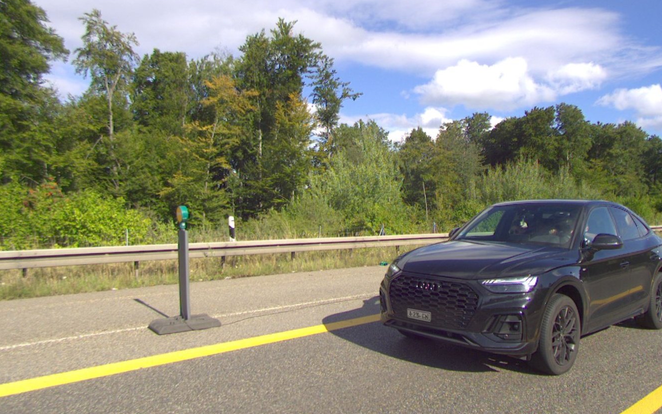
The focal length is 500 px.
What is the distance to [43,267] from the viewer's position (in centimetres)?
917

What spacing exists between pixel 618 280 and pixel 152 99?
7210cm

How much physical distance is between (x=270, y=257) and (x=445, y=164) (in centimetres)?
6178

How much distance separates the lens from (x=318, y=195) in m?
36.3

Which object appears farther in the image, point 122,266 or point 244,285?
point 122,266

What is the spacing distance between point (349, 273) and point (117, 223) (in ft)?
34.1

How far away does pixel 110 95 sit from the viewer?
50.1 meters

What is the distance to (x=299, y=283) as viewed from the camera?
388 inches

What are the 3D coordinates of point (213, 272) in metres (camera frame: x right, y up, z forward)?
(-2.60, -1.40, 10.91)

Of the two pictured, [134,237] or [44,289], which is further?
[134,237]

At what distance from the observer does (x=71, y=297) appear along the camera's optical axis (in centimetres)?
814

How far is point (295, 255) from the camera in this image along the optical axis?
12.6m

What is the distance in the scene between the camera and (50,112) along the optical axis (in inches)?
1369

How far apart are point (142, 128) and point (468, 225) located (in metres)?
68.4

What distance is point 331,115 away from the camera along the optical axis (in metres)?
73.8

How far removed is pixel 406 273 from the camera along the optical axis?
17.1 feet

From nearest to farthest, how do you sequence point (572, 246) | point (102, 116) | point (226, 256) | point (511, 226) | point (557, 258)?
point (557, 258) → point (572, 246) → point (511, 226) → point (226, 256) → point (102, 116)

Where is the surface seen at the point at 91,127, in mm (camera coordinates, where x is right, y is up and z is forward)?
(-23755, 7532, 48799)

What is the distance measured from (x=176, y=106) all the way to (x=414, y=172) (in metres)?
32.5

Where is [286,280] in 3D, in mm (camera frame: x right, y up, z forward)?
(-917, -1448, 10159)

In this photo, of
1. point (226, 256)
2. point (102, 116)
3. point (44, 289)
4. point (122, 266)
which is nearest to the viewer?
point (44, 289)

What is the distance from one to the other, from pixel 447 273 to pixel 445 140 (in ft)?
252

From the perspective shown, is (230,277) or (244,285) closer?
(244,285)
